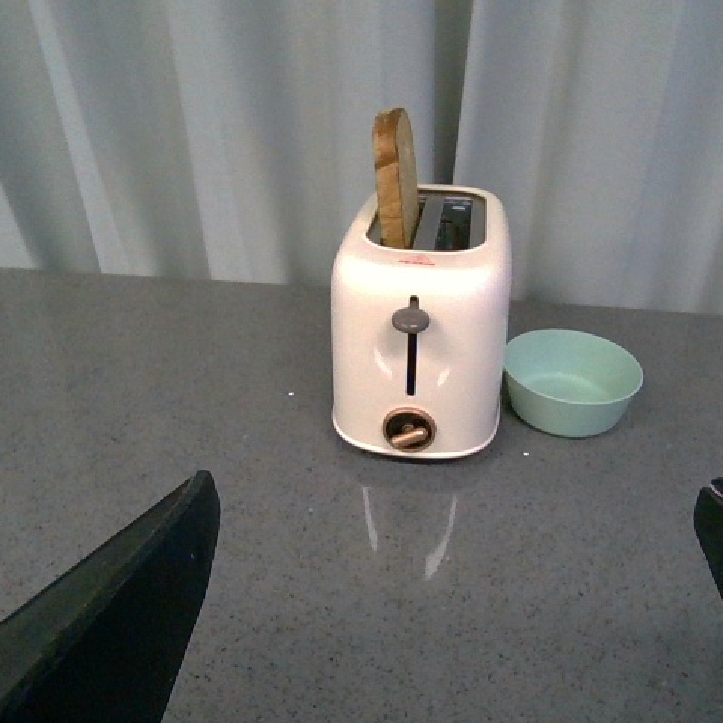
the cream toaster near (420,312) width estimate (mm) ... 119
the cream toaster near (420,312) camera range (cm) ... 36.9
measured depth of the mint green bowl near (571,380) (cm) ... 57.0
